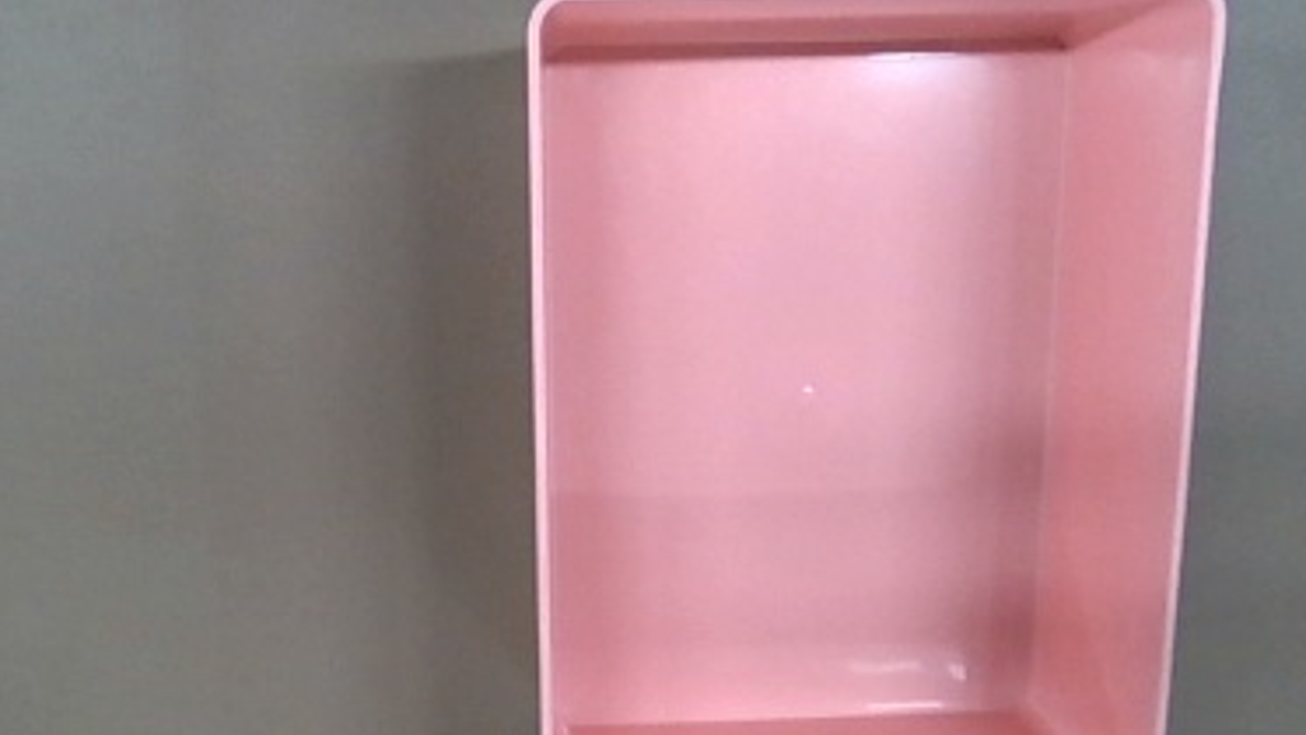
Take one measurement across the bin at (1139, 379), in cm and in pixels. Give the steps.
Real size ≈ 25.6 cm
Opposite edges: (538, 421), (1192, 411)
Size in the image = √((1192 − 538)² + (421 − 411)²) = 654 px
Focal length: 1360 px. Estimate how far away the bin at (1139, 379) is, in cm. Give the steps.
Depth = focal length × real size ÷ size in the image = 1360 × 25.6 ÷ 654 = 53.2 cm
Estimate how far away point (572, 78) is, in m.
0.559
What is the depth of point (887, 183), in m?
0.572
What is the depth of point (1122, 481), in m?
0.539
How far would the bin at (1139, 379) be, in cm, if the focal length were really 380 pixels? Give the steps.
Depth = focal length × real size ÷ size in the image = 380 × 25.6 ÷ 654 = 14.9 cm
